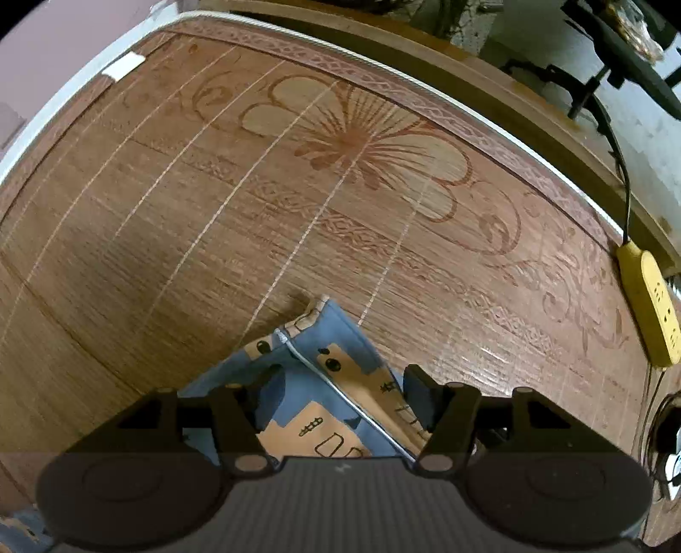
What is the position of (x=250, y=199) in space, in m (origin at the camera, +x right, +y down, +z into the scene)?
(-0.064, -0.061, 0.196)

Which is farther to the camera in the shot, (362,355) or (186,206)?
(186,206)

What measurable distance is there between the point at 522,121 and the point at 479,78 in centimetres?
6.1

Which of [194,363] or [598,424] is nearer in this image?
[194,363]

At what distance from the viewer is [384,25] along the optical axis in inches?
9.31

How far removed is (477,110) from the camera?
0.256 m

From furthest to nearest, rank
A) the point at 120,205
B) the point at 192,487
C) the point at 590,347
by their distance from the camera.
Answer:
1. the point at 590,347
2. the point at 120,205
3. the point at 192,487

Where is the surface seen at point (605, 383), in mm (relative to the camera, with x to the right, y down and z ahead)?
(239, 85, 202)

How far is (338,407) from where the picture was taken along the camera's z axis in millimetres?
147

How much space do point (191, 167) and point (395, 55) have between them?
0.733ft

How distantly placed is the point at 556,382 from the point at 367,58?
344mm

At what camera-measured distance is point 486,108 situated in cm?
24.8

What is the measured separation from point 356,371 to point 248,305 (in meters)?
0.075

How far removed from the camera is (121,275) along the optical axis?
0.549 ft

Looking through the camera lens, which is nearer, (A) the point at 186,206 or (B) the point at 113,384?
(B) the point at 113,384

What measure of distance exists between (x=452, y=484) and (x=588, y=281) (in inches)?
10.73

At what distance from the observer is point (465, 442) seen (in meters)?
0.063

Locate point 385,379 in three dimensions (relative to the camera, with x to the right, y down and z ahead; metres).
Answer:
(0.019, 0.043, 0.146)

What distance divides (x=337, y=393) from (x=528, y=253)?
184mm

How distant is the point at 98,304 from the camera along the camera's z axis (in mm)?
159

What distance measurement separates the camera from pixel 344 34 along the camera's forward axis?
0.788 feet

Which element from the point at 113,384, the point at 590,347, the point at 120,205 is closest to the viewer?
the point at 113,384

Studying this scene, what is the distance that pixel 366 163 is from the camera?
0.702 ft
